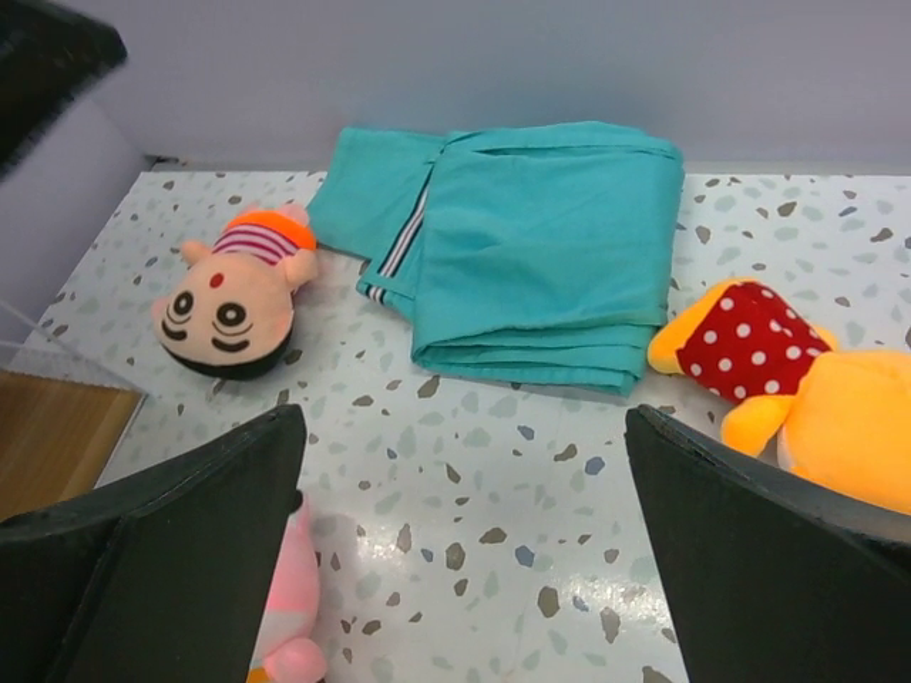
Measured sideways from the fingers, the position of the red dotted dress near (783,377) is 19.7 centimetres to the right.
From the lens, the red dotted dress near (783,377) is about 34.3 centimetres away.
